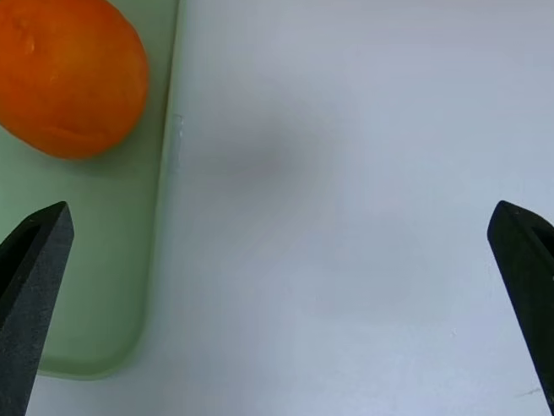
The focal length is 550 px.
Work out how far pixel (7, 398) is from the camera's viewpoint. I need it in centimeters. 8.0 centimeters
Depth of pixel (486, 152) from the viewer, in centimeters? 29.1 centimeters
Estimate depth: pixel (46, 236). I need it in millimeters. 101 millimeters
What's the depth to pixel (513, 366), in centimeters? 28.3 centimeters
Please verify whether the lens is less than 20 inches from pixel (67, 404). Yes
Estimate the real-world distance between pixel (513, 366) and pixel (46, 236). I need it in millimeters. 256 millimeters
